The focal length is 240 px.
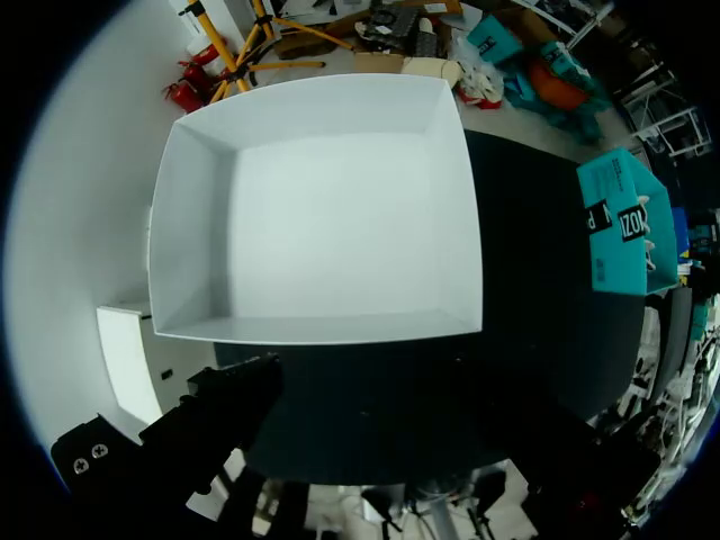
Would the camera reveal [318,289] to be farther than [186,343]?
No

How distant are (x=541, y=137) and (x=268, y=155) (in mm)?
1752

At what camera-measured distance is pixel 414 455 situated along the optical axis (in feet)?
1.147

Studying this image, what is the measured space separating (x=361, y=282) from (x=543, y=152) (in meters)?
0.471

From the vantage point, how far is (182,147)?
231 mm

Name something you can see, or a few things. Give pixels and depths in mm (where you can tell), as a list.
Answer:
- teal shoebox (624, 241)
- white box (315, 213): 341 mm

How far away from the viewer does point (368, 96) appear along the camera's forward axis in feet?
0.793

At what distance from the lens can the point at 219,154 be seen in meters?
0.334

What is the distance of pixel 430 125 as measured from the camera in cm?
30.1

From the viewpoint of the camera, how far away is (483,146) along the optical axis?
345mm

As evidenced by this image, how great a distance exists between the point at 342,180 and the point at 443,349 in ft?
0.998

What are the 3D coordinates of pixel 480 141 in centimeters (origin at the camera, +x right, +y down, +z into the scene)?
(20.7, -24.6, 34.5)

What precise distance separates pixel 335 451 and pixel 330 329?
27.7cm

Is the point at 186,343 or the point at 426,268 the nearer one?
the point at 426,268

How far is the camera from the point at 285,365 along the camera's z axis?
1.136 ft

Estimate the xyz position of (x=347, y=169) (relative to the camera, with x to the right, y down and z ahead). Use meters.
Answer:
(-0.030, -0.165, 0.340)

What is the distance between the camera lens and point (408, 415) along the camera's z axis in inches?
13.70

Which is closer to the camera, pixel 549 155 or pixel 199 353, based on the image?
pixel 549 155
